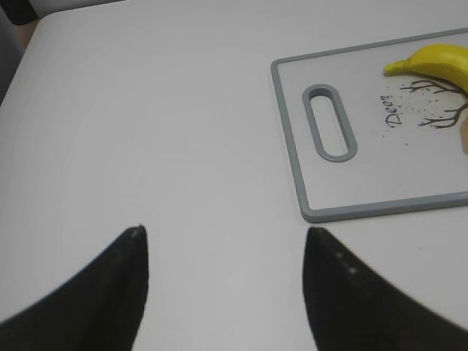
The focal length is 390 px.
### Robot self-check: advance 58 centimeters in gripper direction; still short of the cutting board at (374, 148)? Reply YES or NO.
NO

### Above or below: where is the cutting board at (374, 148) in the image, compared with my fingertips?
above

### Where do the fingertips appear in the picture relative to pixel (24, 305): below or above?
above

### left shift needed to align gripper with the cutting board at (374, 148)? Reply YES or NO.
NO

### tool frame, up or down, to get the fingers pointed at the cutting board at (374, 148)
down

